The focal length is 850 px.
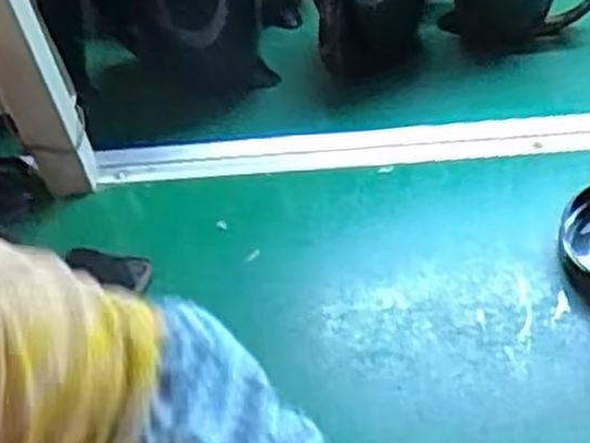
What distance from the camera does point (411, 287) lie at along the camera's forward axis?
669 millimetres

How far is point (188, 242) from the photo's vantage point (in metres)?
0.75

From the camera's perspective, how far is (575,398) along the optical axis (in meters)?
0.59

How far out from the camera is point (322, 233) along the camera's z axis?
72.6 centimetres

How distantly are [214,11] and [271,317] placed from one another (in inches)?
12.15

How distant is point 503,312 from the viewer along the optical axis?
643 millimetres

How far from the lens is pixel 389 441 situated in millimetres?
588

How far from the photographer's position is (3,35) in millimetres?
674

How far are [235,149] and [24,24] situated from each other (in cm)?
21.3

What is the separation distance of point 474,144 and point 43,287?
524 mm

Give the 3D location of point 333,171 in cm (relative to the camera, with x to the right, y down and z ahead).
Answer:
(3.6, -4.5, 77.3)

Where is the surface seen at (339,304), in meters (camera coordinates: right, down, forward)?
(0.035, 0.065, 0.669)

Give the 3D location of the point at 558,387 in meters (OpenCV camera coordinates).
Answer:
(0.191, 0.121, 0.602)

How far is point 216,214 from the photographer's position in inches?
30.15

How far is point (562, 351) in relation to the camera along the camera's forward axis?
0.62 m
